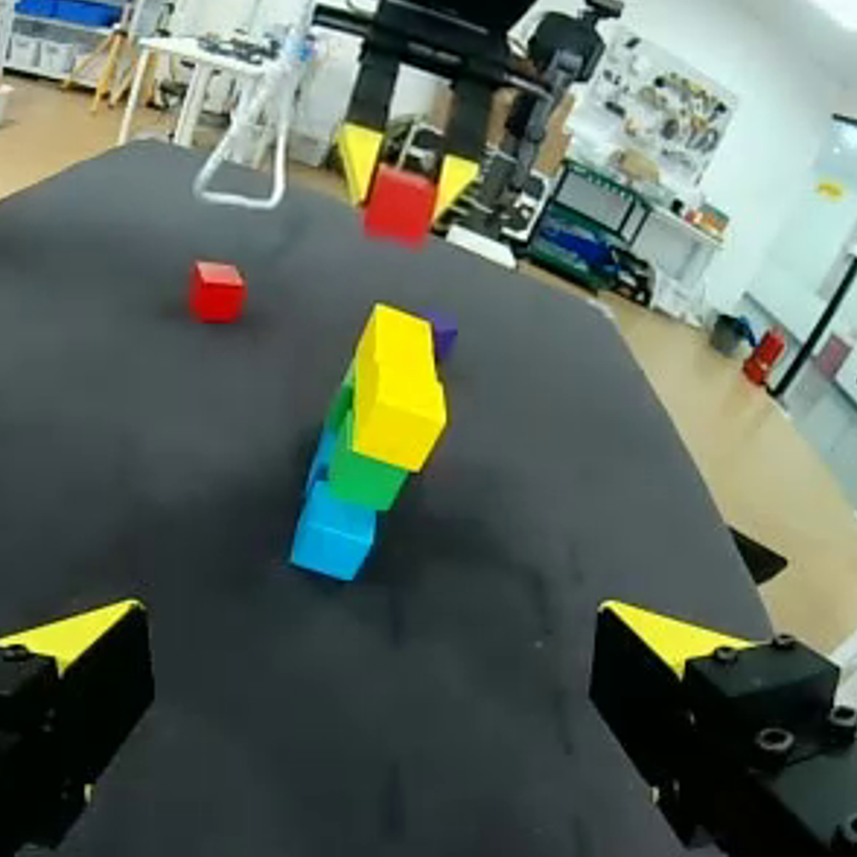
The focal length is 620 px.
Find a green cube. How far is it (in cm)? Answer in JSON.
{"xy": [365, 482], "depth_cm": 26.8}
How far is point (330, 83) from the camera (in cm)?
385.3
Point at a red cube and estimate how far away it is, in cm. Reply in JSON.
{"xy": [217, 292], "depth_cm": 40.8}
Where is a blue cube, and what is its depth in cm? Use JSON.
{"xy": [333, 534], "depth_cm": 26.1}
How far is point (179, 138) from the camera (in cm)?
273.0
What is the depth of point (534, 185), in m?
3.694
